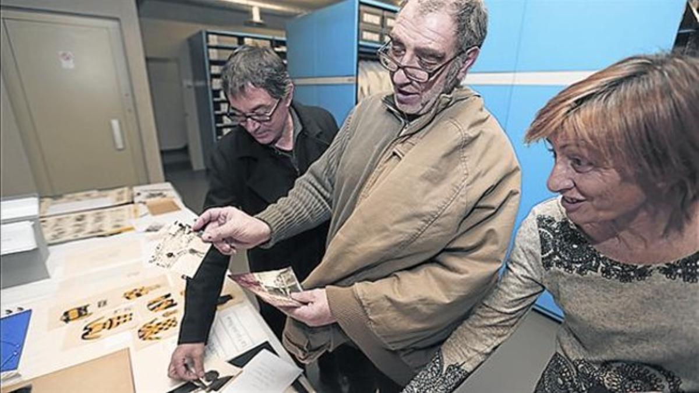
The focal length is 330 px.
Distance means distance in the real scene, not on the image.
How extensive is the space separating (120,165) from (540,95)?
436cm

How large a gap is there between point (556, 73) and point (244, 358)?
2.06 meters

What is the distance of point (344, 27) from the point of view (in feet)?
8.53

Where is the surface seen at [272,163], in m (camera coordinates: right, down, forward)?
(-0.25, -0.11, 1.08)

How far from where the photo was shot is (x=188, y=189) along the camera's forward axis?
4.67 m

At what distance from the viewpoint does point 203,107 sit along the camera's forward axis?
17.6ft

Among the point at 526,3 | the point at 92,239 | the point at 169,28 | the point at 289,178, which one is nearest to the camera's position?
the point at 289,178

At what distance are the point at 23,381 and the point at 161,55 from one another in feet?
19.6

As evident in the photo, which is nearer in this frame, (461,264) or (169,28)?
(461,264)

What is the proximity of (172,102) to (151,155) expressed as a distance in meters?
2.74

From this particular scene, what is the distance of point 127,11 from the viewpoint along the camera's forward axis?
3.59 m

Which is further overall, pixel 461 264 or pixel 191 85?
pixel 191 85

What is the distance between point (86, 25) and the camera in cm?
342

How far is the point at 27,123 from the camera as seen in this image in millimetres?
3400

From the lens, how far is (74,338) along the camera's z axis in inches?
36.2

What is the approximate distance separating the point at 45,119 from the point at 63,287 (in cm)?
338

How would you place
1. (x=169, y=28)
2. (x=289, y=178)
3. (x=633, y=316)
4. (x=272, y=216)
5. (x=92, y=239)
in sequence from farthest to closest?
(x=169, y=28) → (x=92, y=239) → (x=289, y=178) → (x=272, y=216) → (x=633, y=316)

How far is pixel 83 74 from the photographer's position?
353 cm

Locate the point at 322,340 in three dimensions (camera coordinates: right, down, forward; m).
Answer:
(-0.06, 0.31, 0.71)

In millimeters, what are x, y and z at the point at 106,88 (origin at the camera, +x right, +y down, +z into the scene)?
(-2695, -1194, 3670)

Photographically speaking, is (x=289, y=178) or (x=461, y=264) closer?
(x=461, y=264)

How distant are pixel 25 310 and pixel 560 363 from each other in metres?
1.50

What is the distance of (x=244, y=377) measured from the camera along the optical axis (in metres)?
0.78
